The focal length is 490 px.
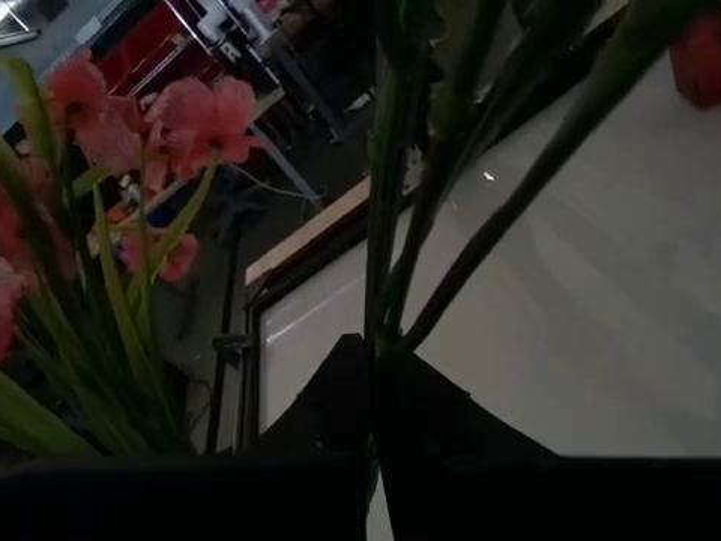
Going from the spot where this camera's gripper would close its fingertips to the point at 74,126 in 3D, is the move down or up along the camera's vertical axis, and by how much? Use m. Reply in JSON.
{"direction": "up", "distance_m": 0.063}

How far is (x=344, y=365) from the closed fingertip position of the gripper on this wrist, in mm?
24

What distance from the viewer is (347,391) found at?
7.6cm

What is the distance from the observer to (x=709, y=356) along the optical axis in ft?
1.064

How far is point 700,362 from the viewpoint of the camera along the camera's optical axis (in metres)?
0.326

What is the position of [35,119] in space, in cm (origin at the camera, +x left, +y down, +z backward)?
(9.2, -4.3, -13.1)

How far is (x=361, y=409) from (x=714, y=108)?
21.39 inches

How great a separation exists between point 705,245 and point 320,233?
52.0cm

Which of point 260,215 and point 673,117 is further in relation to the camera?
point 260,215

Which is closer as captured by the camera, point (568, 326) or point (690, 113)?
point (568, 326)

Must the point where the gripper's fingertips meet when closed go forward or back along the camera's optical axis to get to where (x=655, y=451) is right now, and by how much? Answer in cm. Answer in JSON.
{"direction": "forward", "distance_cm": 19.6}

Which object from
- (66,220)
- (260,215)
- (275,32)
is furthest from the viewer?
(260,215)

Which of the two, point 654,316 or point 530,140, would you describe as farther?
point 530,140

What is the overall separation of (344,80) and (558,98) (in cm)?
247.1

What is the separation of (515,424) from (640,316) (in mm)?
124

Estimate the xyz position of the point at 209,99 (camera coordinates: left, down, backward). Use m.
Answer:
(0.047, -0.053, -0.150)

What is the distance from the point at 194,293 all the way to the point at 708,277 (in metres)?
3.453

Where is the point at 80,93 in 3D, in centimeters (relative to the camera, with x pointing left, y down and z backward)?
(8.4, -5.3, -14.1)

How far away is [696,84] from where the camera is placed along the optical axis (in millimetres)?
465

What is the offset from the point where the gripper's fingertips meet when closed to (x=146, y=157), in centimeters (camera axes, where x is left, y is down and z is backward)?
(7.1, -5.5, -3.8)

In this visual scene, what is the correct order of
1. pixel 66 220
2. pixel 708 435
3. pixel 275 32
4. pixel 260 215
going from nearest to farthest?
1. pixel 66 220
2. pixel 708 435
3. pixel 275 32
4. pixel 260 215

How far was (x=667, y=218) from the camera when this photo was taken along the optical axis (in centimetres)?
41.7

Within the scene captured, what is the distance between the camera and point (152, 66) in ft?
11.900

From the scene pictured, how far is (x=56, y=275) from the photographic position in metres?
0.128

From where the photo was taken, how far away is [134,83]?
12.089 ft

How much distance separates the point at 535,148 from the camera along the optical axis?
605 mm

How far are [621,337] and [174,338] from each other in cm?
315.5
